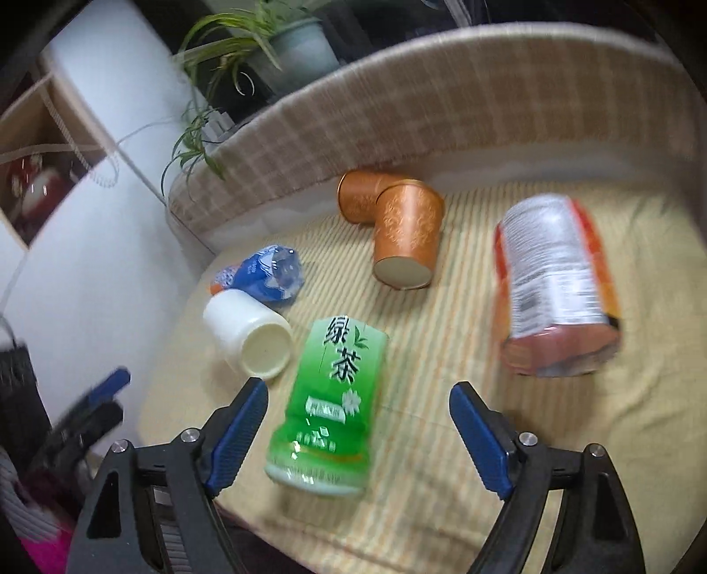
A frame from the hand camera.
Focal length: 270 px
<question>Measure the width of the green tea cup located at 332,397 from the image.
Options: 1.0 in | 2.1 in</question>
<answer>2.1 in</answer>
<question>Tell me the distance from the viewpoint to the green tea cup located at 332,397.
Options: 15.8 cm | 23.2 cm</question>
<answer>15.8 cm</answer>
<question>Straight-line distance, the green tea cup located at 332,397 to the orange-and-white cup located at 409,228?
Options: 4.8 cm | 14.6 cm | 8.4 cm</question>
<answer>14.6 cm</answer>
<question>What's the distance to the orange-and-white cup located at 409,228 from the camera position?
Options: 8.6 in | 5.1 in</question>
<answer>8.6 in</answer>
